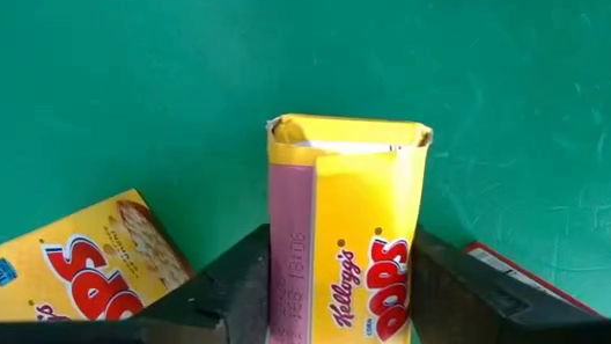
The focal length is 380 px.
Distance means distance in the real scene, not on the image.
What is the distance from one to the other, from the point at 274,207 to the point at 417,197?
34 millimetres

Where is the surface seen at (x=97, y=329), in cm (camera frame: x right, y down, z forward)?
(-1.9, 1.5, 3.5)

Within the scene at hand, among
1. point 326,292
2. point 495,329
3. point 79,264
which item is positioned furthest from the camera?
point 79,264

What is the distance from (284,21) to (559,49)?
15.7cm

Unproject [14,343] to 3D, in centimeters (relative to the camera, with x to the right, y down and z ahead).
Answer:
(-2.7, 1.6, 3.5)

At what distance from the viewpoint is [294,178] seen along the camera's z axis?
8.5 cm

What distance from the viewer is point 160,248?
19.0 cm

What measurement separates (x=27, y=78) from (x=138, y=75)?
57 millimetres

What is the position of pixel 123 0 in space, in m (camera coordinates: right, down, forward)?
(-0.095, -0.089, 0.198)

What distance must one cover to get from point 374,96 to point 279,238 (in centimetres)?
14.1

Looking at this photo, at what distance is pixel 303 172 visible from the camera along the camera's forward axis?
8.4cm

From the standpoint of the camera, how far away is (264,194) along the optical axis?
0.699 ft

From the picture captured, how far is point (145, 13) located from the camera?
0.200 m

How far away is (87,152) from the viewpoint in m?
0.205

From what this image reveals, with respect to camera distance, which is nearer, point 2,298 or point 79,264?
point 2,298

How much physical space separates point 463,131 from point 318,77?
8.8 cm

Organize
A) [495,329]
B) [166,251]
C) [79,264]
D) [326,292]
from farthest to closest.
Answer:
[166,251]
[79,264]
[326,292]
[495,329]

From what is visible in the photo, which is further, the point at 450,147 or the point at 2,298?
the point at 450,147

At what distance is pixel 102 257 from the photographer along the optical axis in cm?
14.3

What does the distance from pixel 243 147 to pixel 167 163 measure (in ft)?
0.140

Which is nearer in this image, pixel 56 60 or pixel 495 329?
pixel 495 329

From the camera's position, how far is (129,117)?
0.205m

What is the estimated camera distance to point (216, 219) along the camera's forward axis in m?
0.213
